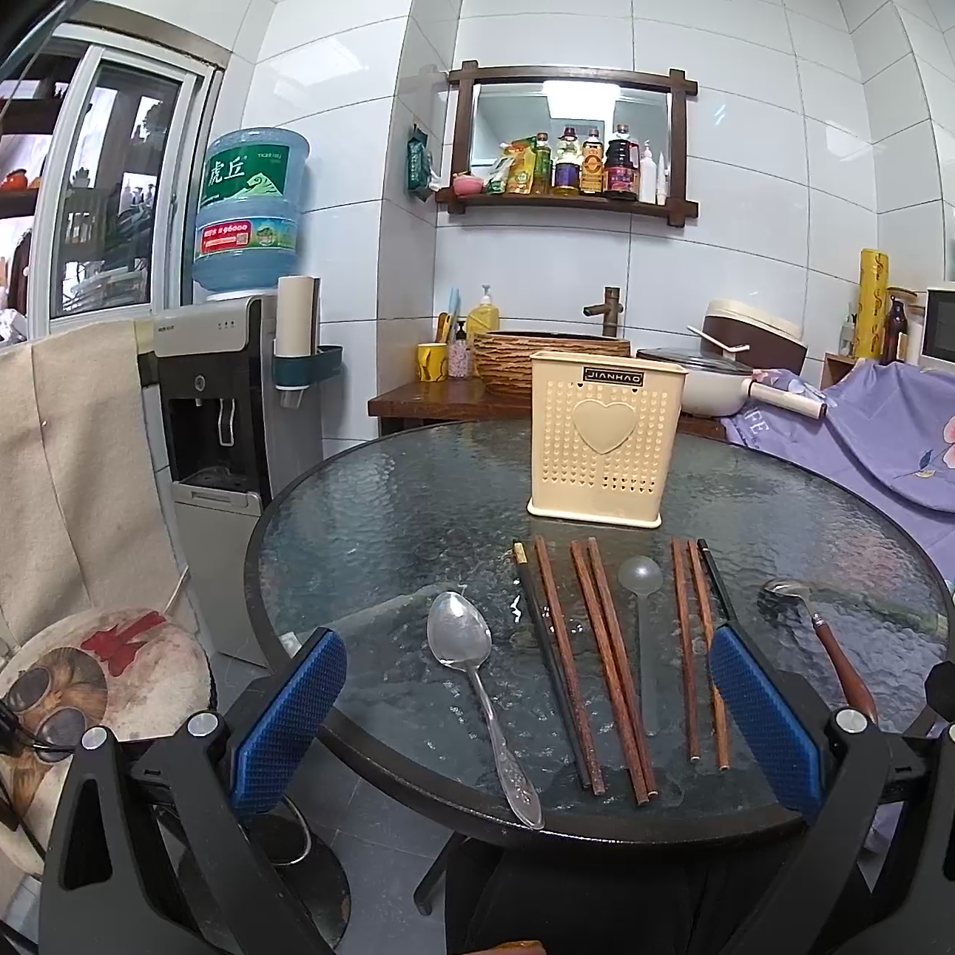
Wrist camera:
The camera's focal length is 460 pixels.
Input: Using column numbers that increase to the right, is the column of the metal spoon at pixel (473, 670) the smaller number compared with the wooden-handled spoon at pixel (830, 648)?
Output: yes
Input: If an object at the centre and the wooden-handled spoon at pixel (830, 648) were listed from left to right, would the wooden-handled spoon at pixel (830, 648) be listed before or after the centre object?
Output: after
